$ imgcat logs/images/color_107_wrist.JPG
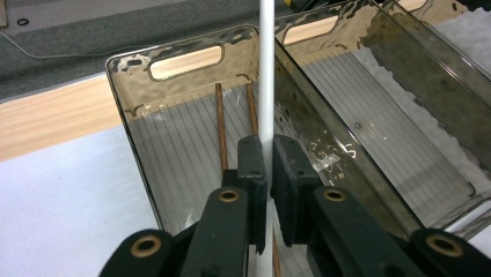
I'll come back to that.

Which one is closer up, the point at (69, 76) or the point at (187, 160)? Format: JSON {"answer": "point at (187, 160)"}
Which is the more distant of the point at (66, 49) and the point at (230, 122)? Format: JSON {"answer": "point at (66, 49)"}
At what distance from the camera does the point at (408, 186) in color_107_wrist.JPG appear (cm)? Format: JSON {"answer_cm": 27.6}
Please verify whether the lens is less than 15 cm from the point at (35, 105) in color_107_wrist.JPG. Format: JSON {"answer": false}
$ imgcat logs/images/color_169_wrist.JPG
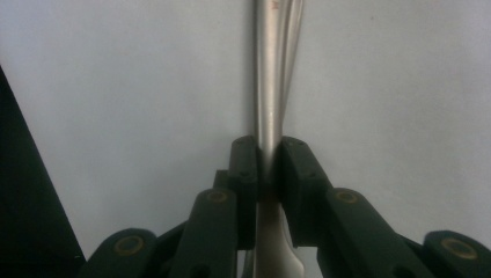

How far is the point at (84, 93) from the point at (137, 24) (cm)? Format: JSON {"answer_cm": 3.7}
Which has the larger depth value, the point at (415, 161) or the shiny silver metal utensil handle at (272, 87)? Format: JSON {"answer": "point at (415, 161)"}
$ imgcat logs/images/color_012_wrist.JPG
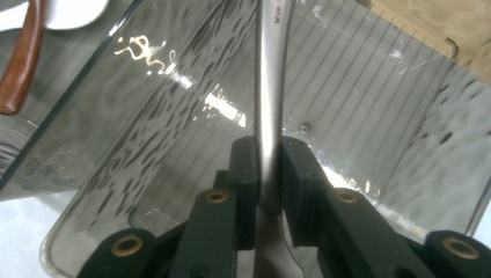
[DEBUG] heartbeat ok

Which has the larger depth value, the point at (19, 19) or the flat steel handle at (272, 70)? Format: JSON {"answer": "point at (19, 19)"}
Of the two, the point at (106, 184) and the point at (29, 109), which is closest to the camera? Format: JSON {"answer": "point at (106, 184)"}
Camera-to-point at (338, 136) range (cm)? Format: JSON {"answer_cm": 19.0}
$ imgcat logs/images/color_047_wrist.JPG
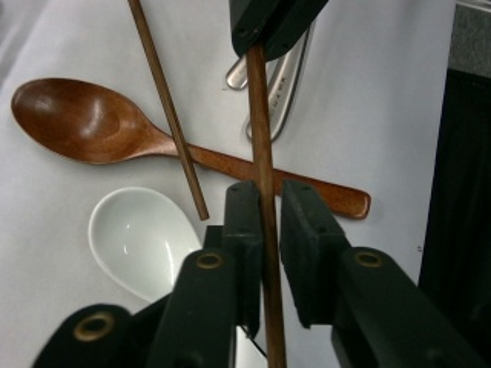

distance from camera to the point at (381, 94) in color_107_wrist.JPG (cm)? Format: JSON {"answer_cm": 33.7}
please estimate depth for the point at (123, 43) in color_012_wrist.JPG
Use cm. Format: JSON {"answer_cm": 12.2}
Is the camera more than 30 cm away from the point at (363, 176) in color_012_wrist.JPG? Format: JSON {"answer": false}
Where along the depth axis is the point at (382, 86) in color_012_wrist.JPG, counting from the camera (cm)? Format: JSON {"answer_cm": 19.6}
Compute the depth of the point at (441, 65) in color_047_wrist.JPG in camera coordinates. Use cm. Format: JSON {"answer_cm": 20.2}
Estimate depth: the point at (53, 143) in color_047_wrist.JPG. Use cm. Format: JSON {"answer_cm": 15.9}
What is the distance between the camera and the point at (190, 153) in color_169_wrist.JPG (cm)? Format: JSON {"answer_cm": 11.1}
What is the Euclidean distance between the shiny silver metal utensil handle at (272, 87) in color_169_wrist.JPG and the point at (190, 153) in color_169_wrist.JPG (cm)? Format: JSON {"answer_cm": 4.8}
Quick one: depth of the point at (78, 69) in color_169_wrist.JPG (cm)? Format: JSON {"answer_cm": 10.5}
